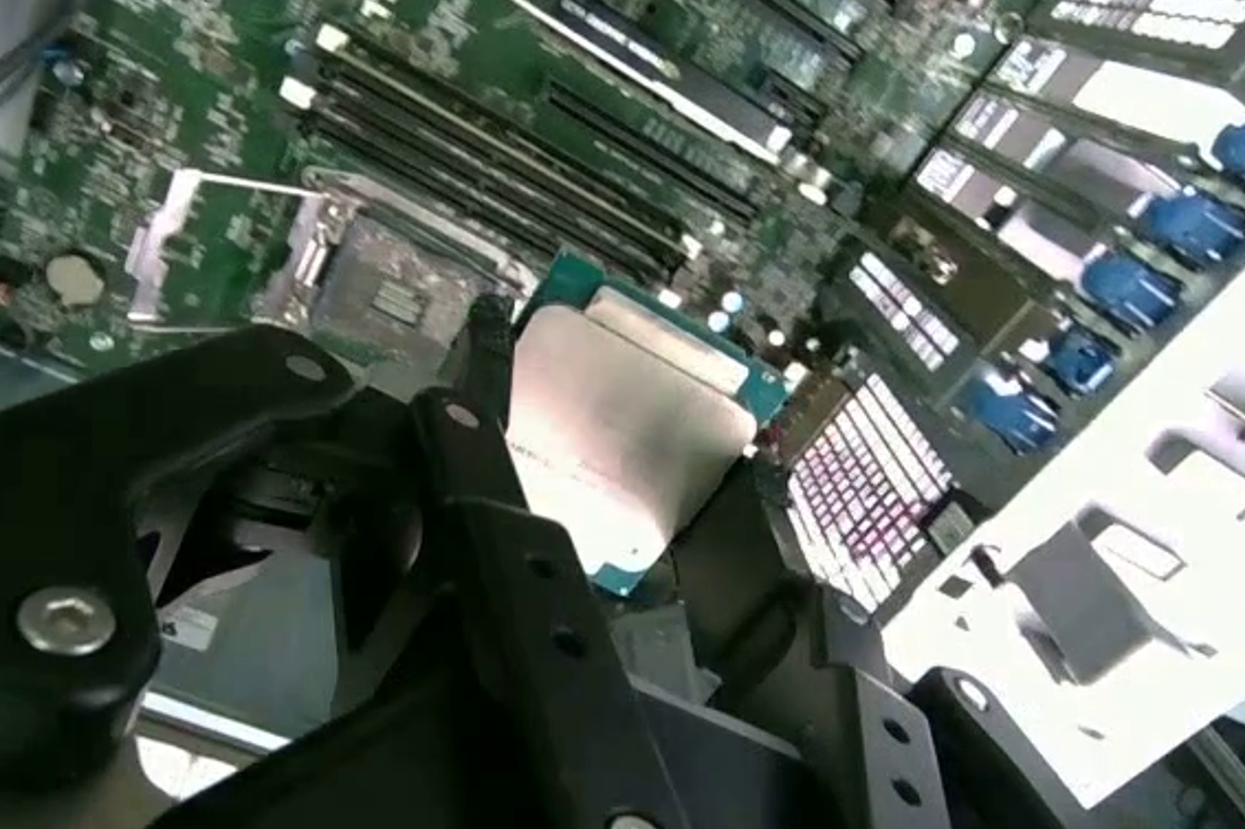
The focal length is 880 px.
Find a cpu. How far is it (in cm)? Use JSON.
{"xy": [623, 429], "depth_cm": 14.7}
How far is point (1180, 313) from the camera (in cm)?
20.4
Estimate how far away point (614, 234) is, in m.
0.330
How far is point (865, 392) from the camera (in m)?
0.325
